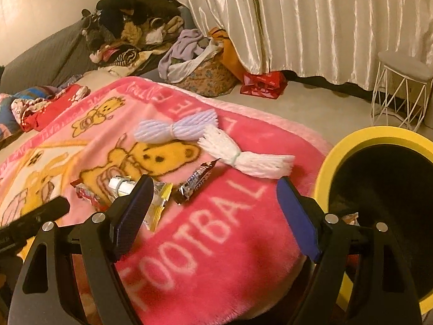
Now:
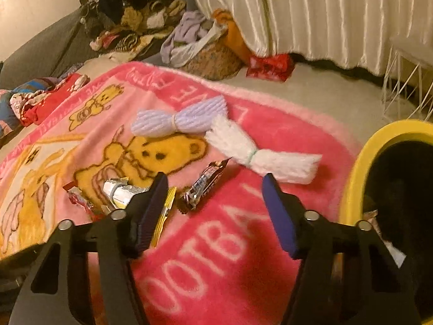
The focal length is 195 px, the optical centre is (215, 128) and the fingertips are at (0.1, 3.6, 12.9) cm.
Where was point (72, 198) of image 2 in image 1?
[79, 193]
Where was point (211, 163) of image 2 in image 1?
[202, 163]
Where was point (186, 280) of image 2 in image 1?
[179, 258]
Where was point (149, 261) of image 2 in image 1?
[148, 243]
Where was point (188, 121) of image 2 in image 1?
[184, 129]
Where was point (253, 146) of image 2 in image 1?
[237, 149]
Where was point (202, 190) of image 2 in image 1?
[194, 184]
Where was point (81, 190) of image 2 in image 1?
[87, 186]
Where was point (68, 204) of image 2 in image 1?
[75, 199]
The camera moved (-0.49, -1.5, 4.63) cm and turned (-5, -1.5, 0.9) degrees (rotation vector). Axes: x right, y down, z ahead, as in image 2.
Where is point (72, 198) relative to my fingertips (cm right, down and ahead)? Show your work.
Match in image 1: (79, 193)
Lens distortion: too large to triangulate
Depth ~ 20.4 cm
Right of the camera ~ -20.1 cm
Down from the camera ~ 9.8 cm
From the fingertips = (right, down, depth) - fingertips = (-20.1, 9.8, 20.4) - (0.1, 3.6, 12.9) = (-20.2, 6.2, 7.5) cm
Between the fingers? no
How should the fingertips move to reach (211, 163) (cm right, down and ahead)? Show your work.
Match in image 1: (202, 163)
Lens distortion: small
With the camera's turn undone = (202, 163) rotated by (5, 1.5, -0.9) degrees = (208, 146)
Shift in y = 146 - 163 = -17 px
Pixels from centre = 146 - 128 = 18 px
Depth = (focal length * move down - pixels from centre * move ahead) / shift = (195 * (-1.5) - 18 * 4.63) / (-17) = (-292.5 - 83.34) / (-17) = -375.84 / (-17) = 22.1 cm
Right of the camera = (x - centre x) * depth / focal length = (211 - 215) * 22.1 / 195 = -0.5 cm
Down from the camera = (y - centre y) * depth / focal length = (163 - 128) * 22.1 / 195 = 4.0 cm
From the fingertips = (right, down, depth) - fingertips = (-0.5, 4.0, 22.1) - (0.1, 3.6, 12.9) = (-0.6, 0.4, 9.2) cm
Between the fingers? no
